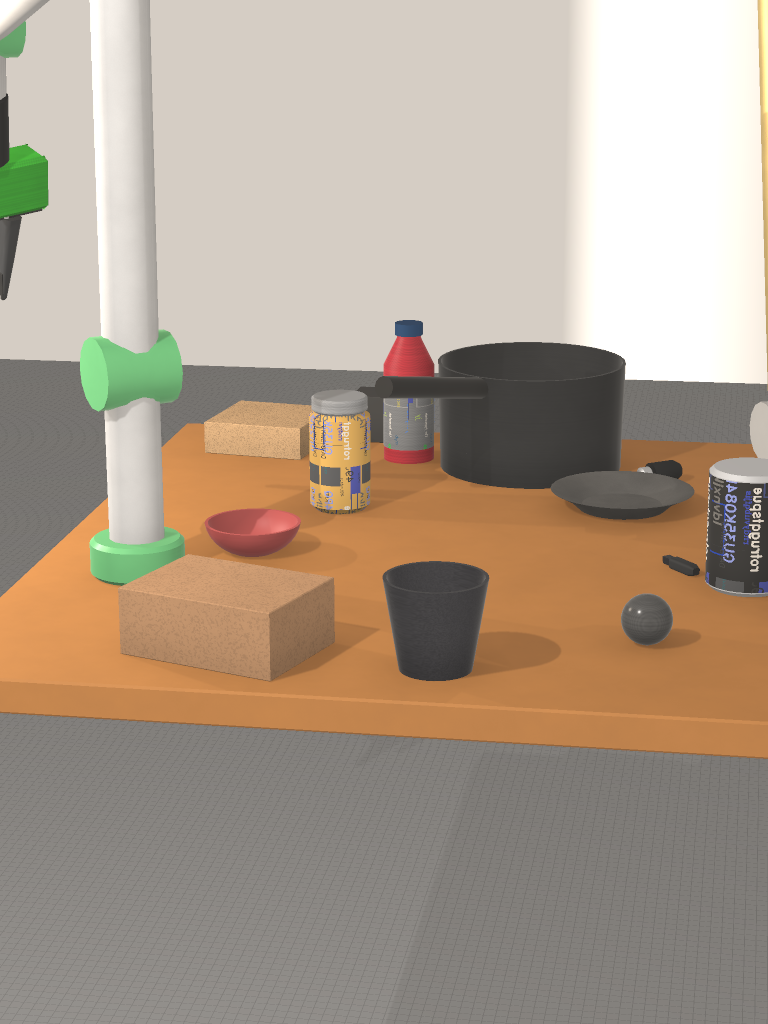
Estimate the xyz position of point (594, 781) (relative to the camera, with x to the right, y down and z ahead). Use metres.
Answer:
(0.353, 0.452, 3.695)

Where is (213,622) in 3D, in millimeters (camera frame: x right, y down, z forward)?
(-136, 88, 1754)

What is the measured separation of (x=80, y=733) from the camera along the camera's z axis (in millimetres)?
3912

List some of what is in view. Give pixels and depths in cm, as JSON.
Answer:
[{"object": "ball", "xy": [647, 619], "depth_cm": 179.8}, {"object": "pot", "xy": [522, 413], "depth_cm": 226.7}]

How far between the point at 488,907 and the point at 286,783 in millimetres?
564

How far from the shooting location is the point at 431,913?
3226 mm

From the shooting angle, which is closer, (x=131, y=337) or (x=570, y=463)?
(x=131, y=337)

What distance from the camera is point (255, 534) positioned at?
2.03m

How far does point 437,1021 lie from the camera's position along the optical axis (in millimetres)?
2921

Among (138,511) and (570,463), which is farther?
(570,463)

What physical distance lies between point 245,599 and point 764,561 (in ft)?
1.56

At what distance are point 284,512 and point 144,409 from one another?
0.698 feet

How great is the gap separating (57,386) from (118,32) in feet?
15.75

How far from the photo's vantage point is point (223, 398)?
253.40 inches

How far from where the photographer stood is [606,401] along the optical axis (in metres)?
2.30

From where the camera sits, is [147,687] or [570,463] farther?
[570,463]

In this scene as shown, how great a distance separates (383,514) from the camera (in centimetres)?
220.0

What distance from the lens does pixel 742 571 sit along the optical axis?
193.3 centimetres
